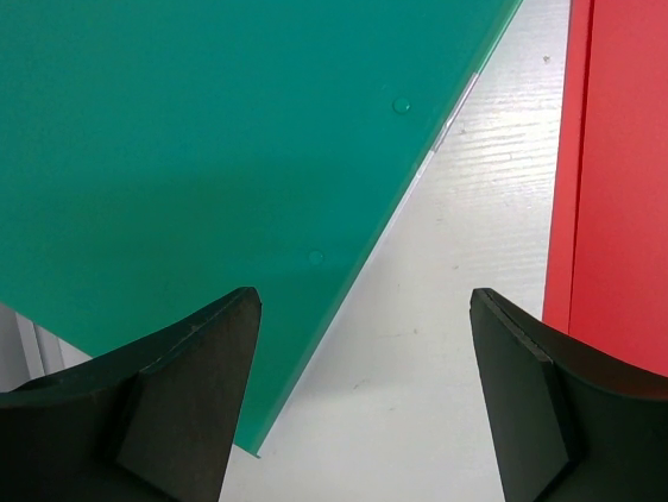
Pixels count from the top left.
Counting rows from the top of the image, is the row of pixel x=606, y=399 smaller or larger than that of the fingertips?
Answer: larger
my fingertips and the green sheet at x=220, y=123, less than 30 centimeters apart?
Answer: yes
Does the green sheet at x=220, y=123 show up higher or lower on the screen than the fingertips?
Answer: higher
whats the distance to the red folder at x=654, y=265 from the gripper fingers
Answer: roughly 7.0 inches
